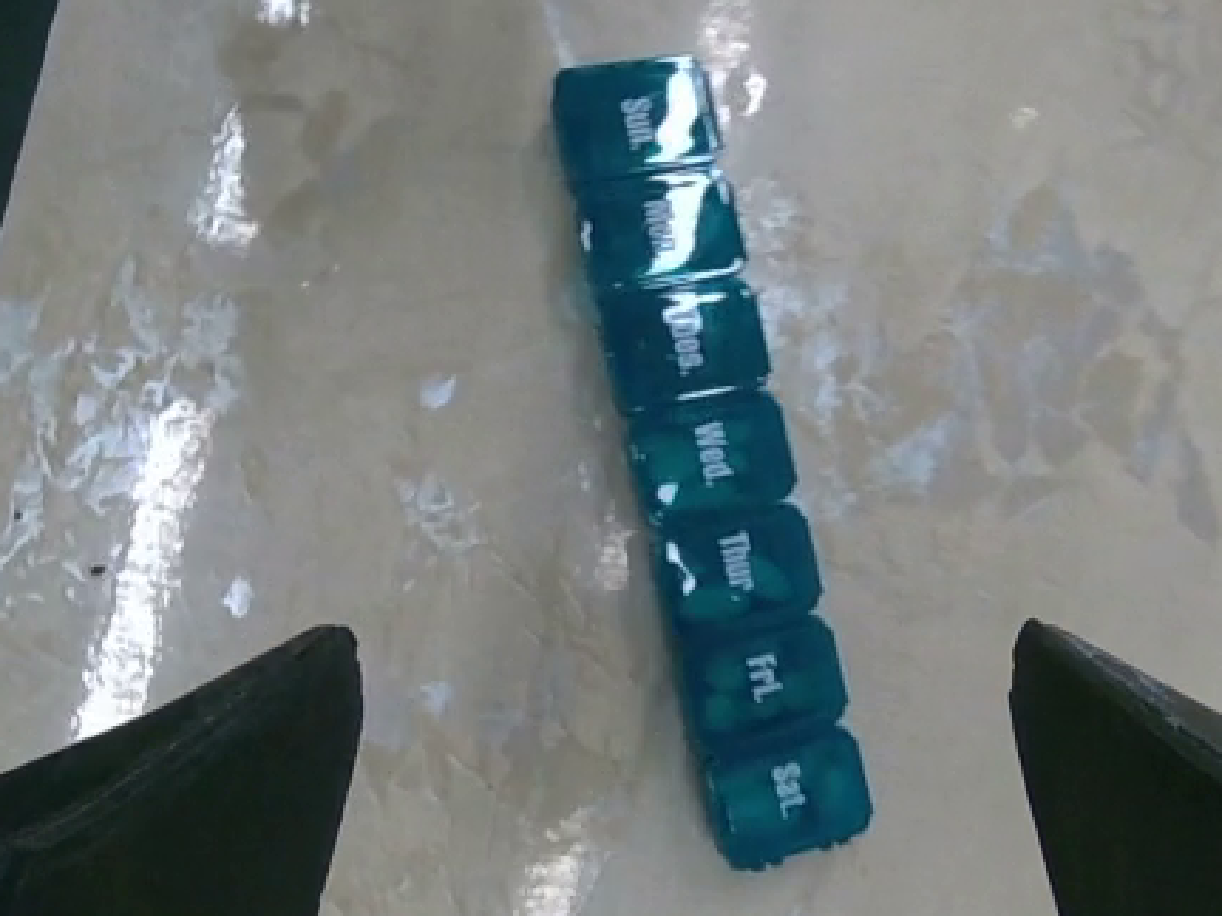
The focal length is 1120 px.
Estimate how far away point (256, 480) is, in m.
0.274
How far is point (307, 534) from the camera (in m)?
0.276
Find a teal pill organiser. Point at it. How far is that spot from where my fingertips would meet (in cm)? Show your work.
Where the fingertips would meet: at (683, 650), depth ≈ 14.9 cm
Teal pill organiser: at (713, 455), depth ≈ 27.5 cm
Forward = object depth − fingertip depth = 27.5 − 14.9 = 12.6 cm
Right of the fingertips ≈ 0.6 cm
Down from the fingertips ≈ -3.3 cm
Distance = √(forward² + right² + down²) = √(12.6² + 0.6² + (-3.3)²) = 13.0 cm
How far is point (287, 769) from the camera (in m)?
0.121
